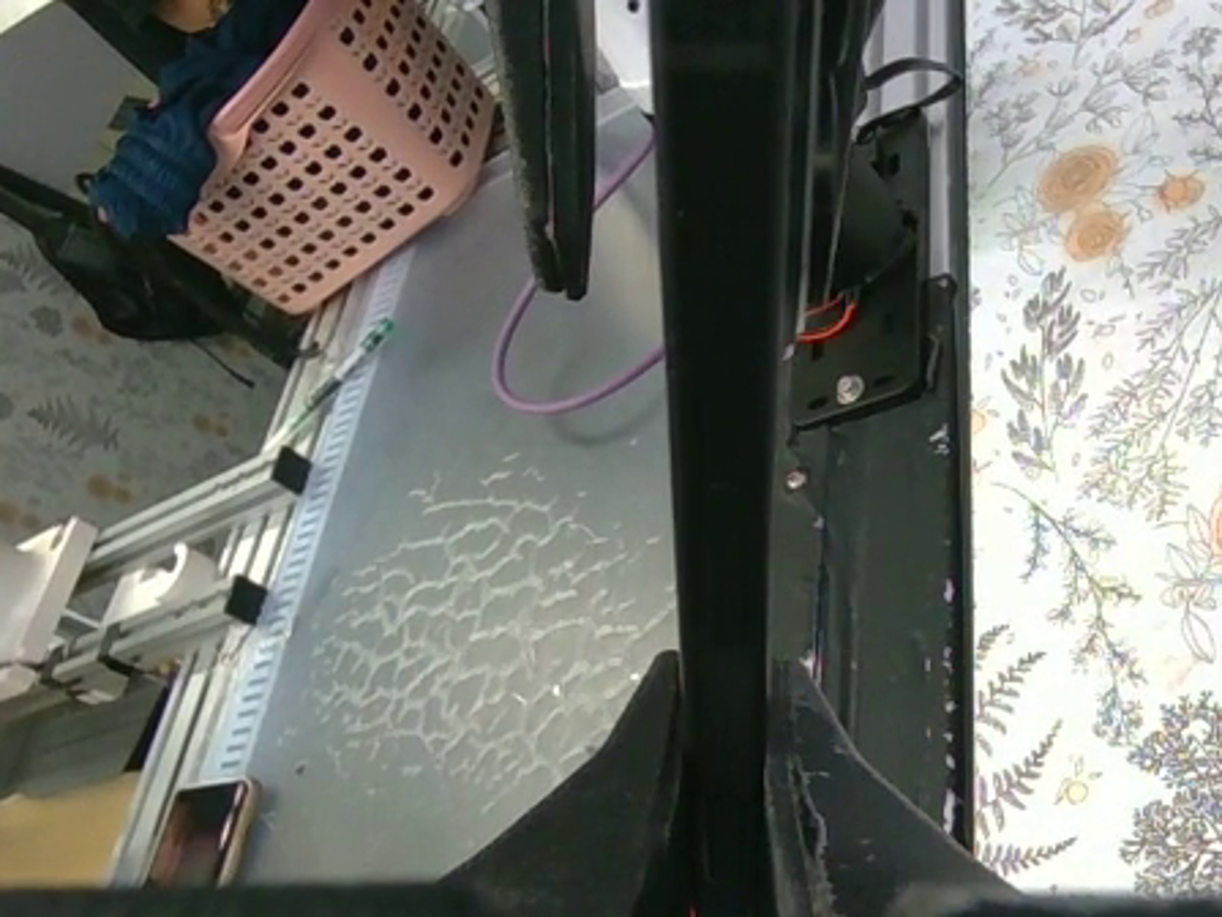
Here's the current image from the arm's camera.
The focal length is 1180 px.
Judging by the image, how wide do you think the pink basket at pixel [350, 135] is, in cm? 17.2 centimeters
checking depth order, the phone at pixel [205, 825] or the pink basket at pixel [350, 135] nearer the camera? The phone
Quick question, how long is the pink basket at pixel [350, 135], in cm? 26.6 centimeters
